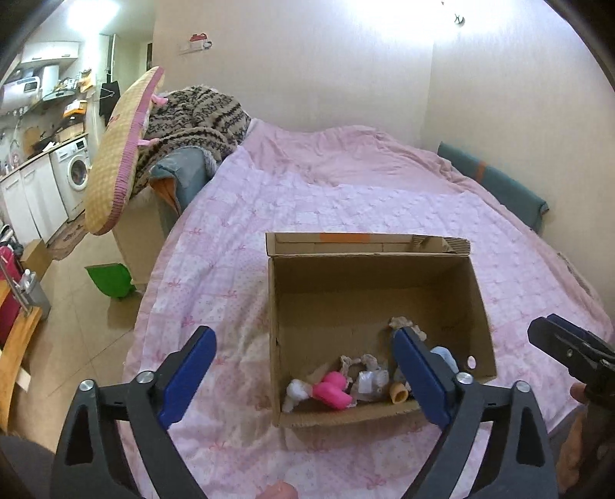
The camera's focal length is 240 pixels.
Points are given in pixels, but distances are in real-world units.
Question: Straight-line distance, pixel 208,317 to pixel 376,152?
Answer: 1.319 meters

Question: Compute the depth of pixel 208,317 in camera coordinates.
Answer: 0.357 meters

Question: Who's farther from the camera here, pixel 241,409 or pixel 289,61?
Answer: pixel 289,61

